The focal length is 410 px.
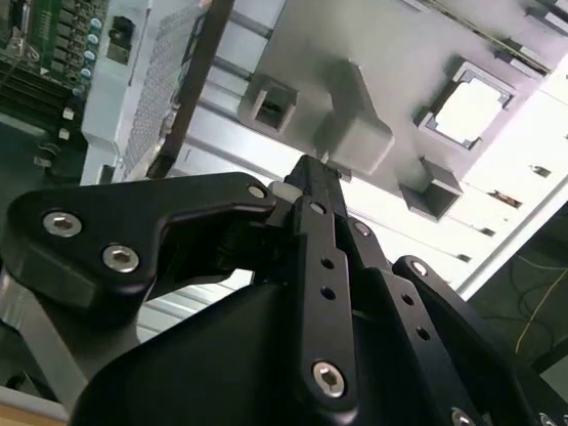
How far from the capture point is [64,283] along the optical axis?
0.066m

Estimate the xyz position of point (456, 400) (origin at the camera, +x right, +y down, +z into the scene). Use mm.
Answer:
(29, 32, 69)

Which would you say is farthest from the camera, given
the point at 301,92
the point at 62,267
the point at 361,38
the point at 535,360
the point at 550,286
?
the point at 535,360

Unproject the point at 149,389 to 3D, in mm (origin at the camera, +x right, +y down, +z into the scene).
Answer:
(-19, 25, 57)

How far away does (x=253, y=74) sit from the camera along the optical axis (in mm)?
343

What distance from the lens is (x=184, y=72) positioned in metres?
0.319

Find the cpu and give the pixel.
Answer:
[474,110]

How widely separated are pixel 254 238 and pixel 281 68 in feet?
0.852

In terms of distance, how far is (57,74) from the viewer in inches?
13.10

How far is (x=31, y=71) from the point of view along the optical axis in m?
0.331

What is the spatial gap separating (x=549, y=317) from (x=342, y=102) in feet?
5.889

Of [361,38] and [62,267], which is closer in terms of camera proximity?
[62,267]

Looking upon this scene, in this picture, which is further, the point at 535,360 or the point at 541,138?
the point at 535,360

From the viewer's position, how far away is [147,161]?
0.325m

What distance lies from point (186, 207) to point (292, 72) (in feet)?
0.892

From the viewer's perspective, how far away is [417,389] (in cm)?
7.0

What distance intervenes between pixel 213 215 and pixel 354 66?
0.873 ft

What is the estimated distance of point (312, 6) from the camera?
30.8cm
